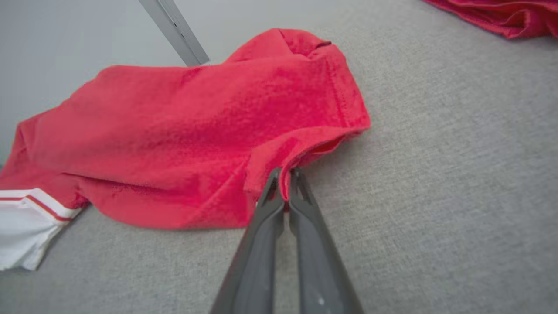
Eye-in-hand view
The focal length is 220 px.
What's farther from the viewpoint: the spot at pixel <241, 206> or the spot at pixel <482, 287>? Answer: The spot at pixel <241, 206>.
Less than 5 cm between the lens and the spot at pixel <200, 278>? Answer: No.
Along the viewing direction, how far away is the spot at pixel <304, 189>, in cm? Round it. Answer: 9 cm.
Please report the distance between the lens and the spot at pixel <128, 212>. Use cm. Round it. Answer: 16 cm.
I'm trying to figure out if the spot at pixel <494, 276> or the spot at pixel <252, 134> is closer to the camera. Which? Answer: The spot at pixel <494, 276>.
